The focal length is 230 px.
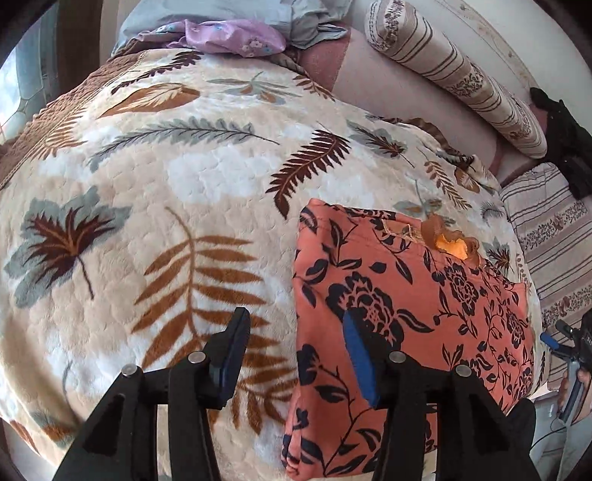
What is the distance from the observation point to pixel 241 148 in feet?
0.86

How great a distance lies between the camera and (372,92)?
48.8 centimetres

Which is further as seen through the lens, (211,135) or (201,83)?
(201,83)

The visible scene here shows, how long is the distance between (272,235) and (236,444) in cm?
17.5

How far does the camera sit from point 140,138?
0.730 feet

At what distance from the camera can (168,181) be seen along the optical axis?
0.20 metres

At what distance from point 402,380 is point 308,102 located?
47.2 centimetres

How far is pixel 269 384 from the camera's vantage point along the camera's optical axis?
0.453ft

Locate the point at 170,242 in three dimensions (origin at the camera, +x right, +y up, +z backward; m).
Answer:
(-0.100, -0.001, -0.168)

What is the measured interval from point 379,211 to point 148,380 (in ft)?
0.90

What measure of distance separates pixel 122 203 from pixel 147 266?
74mm

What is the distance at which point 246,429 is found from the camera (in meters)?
0.11

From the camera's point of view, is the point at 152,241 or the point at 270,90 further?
the point at 270,90

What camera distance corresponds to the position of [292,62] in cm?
44.2

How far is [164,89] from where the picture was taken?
28.4 centimetres

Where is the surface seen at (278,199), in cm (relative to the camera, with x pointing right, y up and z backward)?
(-1.8, 4.3, -23.9)

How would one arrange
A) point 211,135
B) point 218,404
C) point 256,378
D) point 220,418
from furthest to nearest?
point 211,135
point 256,378
point 220,418
point 218,404

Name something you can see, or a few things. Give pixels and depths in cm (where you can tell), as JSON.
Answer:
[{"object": "pale blue cloth", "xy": [227, 10]}, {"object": "leaf-patterned blanket", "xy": [162, 174], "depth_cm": 20.5}]
